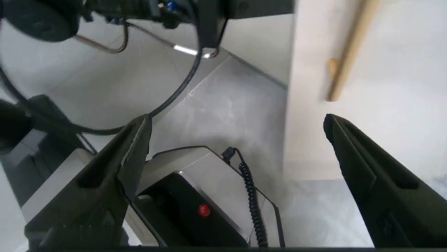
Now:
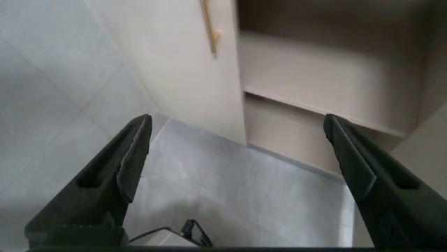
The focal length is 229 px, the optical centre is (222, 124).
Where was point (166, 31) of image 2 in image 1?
out of view
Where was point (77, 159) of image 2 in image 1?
[135, 68]
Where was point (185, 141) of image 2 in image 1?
[240, 82]
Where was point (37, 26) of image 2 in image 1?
out of view
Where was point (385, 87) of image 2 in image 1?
out of view
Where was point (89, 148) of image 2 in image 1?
[147, 61]
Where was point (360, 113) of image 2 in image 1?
out of view
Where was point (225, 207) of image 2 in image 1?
[266, 155]
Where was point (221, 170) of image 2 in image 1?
[271, 118]
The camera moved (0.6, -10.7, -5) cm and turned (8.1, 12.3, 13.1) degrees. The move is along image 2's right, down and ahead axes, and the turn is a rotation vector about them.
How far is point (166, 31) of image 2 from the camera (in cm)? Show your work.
Same point in image 1: out of view, so can't triangulate
Depth ~ 53.3 cm
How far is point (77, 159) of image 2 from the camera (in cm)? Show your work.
Same point in image 1: (135, 68)
Lens distortion: small
Corrected for the turn = (135, 68) rotated by (-8.1, -12.3, -13.1) degrees = (67, 126)
Parallax in y = 126 - 159 = -33 px
Pixels from centre = 126 - 124 = 2 px
Depth = (focal length * move down - pixels from centre * move ahead) / parallax = (229 * (-10.7) - 2 * (-5)) / (-33) = (-2450.3 - (-10)) / (-33) = -2440.3 / (-33) = 73.9 cm
